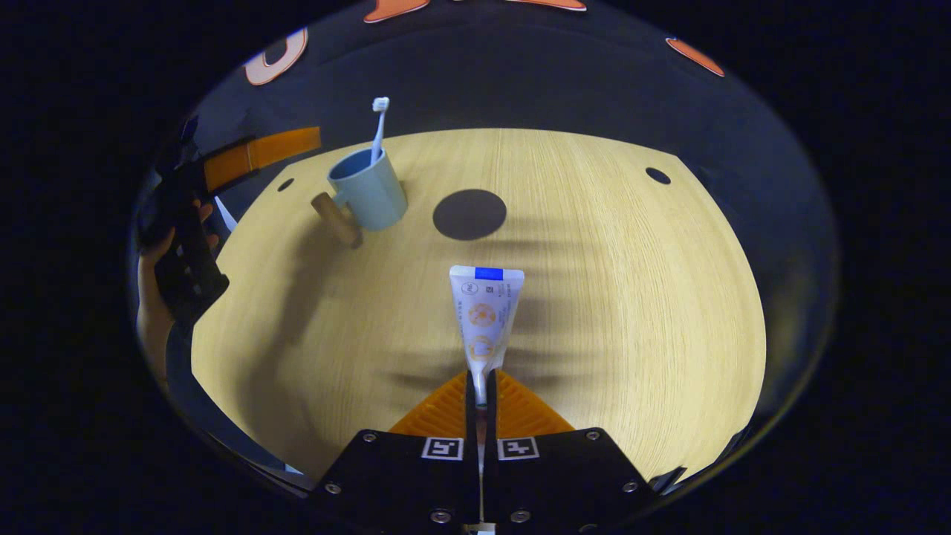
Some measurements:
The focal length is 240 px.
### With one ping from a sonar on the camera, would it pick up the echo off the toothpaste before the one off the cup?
Yes

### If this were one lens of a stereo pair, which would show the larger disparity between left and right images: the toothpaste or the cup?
The toothpaste

